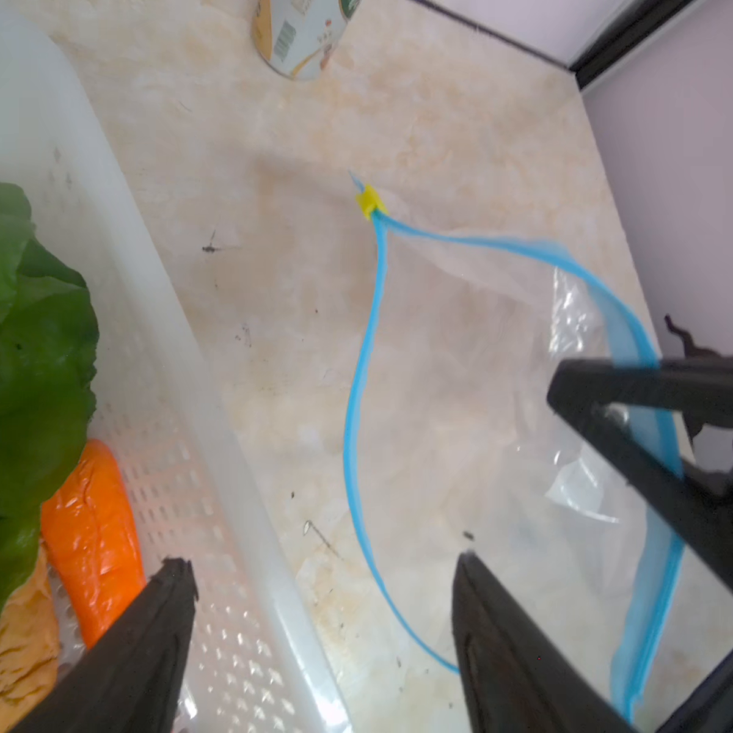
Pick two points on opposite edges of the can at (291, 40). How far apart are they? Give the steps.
Real size: about 6.7 cm
Edges: (253, 40), (339, 40)
Size in pixels = 339 - 253 = 86 px
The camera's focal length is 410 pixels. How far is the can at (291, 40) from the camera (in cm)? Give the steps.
Depth = focal length * real size / size in pixels = 410 * 6.7 / 86 = 31.9 cm
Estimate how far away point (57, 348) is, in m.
0.138
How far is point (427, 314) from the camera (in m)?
0.350
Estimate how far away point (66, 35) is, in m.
0.260
